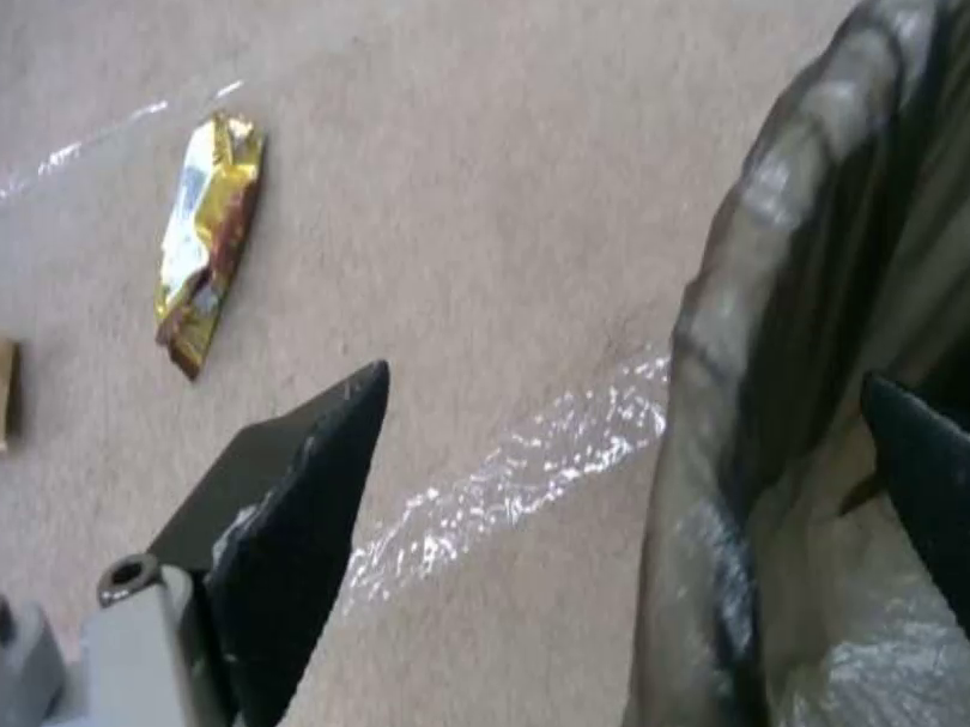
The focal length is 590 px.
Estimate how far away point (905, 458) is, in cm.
10.9
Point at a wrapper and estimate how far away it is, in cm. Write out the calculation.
Position in the image: (218, 183)
Opposite edges: (165, 234), (239, 253)
Apparent span = √((239 − 165)² + (253 − 234)²) = 76 px
Physical span ≈ 6.1 cm
Distance from the camera = focal length × physical span / apparent span = 590 × 6.1 / 76 = 47.4 cm
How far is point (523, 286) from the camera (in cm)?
41.7
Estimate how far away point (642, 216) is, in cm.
42.4
